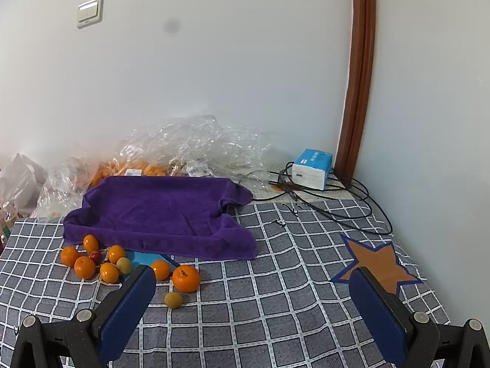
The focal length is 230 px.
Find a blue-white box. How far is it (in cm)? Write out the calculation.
Pixel: (310, 169)
Edges: (293, 163), (328, 173)
Apparent span = sqrt((328 - 293)^2 + (173 - 163)^2) = 36 px
Actual span ≈ 9.2 cm
Depth = focal length * actual span / apparent span = 230 * 9.2 / 36 = 58.8 cm
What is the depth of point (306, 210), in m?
0.495
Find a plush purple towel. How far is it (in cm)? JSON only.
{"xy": [177, 216], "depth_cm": 44.4}
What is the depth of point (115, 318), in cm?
6.4
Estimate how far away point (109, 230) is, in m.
0.346
